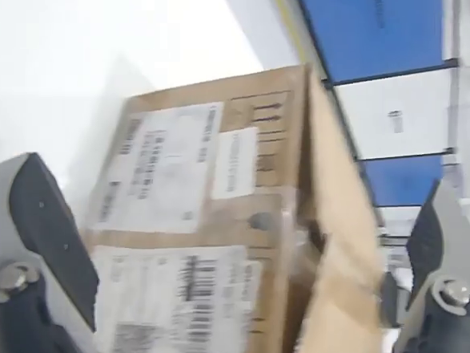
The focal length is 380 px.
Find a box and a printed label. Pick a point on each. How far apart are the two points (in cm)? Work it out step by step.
Box: pixel (229, 230), depth ≈ 23.9 cm
Printed label: pixel (236, 148), depth ≈ 25.9 cm
Difference in the image plane ≈ 5.2 cm
Depth difference = 25.9 - 23.9 = 2.0 cm
Distance = √(difference in the image plane² + depth difference²) = √(5.2² + 2.0²) = 5.6 cm
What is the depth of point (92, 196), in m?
0.299
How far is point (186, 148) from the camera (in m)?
0.278
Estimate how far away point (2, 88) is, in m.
0.235
